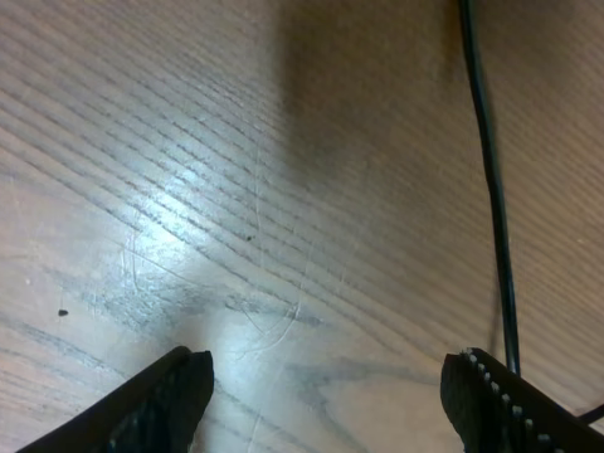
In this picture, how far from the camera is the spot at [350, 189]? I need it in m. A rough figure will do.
approx. 0.18 metres
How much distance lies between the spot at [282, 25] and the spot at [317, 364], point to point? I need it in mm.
approx. 157 millimetres
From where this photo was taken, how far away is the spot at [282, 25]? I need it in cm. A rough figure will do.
approx. 15 centimetres
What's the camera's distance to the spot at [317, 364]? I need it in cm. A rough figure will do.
approx. 21 centimetres
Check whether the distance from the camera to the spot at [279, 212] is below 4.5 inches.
no
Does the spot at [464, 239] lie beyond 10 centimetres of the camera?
yes
